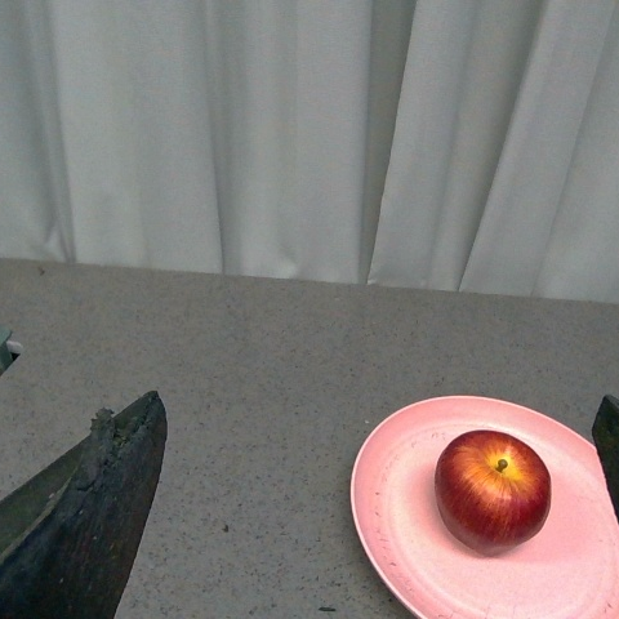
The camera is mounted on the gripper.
Prompt: Does the apple lie within pixel columns width / 2 to width?
Response: yes

Prompt: Viewing the camera frame through a mirror by mistake, on which side of the gripper would the apple seem to be, right or left?
Response: left

